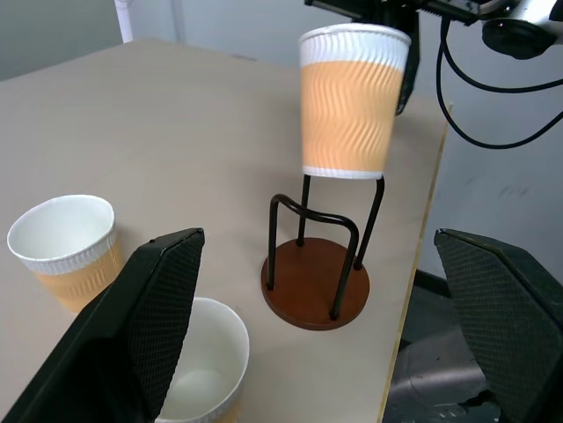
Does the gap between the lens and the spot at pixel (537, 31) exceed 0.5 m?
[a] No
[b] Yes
[a]
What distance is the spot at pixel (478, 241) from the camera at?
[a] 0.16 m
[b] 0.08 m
[b]
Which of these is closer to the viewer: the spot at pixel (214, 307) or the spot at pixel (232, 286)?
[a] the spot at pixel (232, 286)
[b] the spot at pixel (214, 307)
[b]
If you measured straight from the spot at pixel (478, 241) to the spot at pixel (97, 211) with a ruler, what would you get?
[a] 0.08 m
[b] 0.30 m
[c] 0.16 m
[b]
